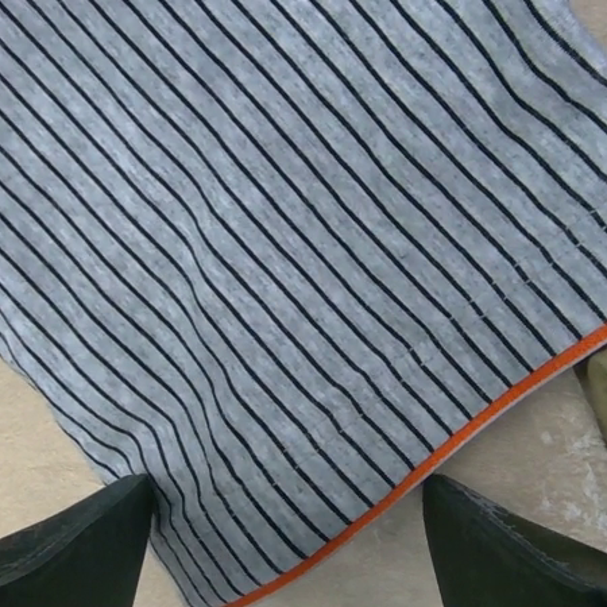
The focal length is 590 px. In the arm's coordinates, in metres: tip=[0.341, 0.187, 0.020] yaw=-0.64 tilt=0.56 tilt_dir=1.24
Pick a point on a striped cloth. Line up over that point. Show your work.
Striped cloth: at (287, 219)
Spot straight below the gripper: (287, 475)
Gap right in the picture ≈ -0.001 m
Gap up in the picture ≈ 0.063 m
Picture right, in the arm's axes = (cos(yaw), sin(yaw)) = (cos(-0.64), sin(-0.64)) = (0.802, -0.597)
Picture up, in the arm's axes = (-sin(yaw), cos(yaw)) = (0.597, 0.802)
Move = gap right × picture right + gap up × picture up = -0.001 × (0.802, -0.597) + 0.063 × (0.597, 0.802) = (0.037, 0.051) m
New position = tip + move = (0.341, 0.187) + (0.037, 0.051) = (0.378, 0.238) m
Distance to move = √(0.037² + 0.051²) = 0.063 m
Lined up before the move (within 0.02 m)? 0.063 ≥ 0.02, so no
